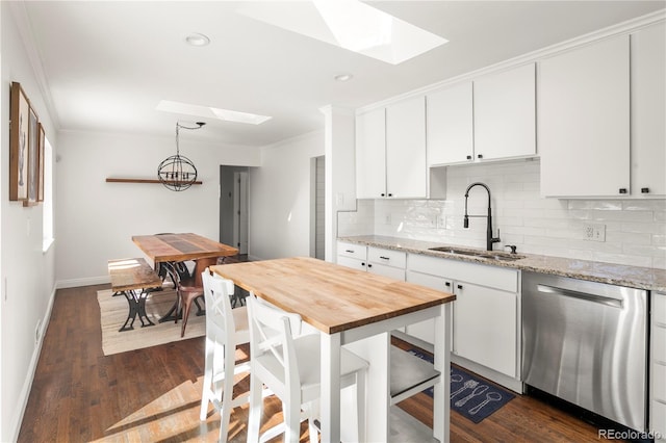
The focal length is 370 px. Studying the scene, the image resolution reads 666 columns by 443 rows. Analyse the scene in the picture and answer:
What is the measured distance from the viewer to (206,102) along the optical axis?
3965mm

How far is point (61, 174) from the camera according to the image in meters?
5.43

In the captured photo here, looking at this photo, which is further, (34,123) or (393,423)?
(34,123)

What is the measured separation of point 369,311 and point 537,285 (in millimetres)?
1410

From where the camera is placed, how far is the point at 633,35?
2.18m

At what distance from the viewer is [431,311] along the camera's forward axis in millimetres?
1684

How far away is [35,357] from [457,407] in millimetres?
3134

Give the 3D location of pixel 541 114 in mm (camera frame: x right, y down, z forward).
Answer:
(1455, -744, 2568)

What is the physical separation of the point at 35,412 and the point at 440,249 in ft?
10.2

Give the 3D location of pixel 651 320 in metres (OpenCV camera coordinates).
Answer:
(1.61, 0.50, 1.86)

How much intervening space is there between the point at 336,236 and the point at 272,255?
10.7ft

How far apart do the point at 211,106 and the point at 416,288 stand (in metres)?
3.32

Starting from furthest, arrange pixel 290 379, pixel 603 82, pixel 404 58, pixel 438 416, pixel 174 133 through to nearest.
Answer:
1. pixel 174 133
2. pixel 404 58
3. pixel 603 82
4. pixel 438 416
5. pixel 290 379

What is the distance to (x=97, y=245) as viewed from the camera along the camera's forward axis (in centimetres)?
573

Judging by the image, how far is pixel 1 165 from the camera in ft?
5.77

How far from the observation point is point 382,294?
69.6 inches

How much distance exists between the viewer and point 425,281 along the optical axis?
10.0 ft

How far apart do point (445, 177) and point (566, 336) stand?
1.81 m

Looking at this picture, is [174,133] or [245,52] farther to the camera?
[174,133]

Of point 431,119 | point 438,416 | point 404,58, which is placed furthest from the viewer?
point 431,119

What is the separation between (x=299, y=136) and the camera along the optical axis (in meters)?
6.06

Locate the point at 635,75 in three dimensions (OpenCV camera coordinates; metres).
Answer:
(1.77, -0.86, 2.16)

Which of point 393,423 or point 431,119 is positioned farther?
point 431,119
